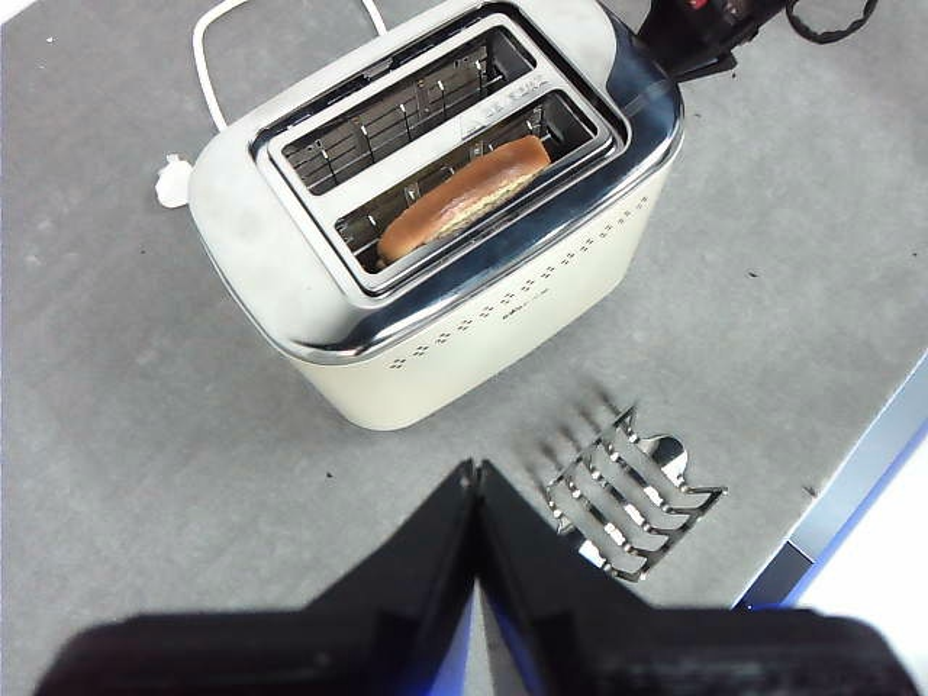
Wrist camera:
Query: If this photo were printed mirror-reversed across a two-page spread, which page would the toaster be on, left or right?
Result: right
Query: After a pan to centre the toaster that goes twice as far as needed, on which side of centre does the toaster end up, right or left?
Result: right
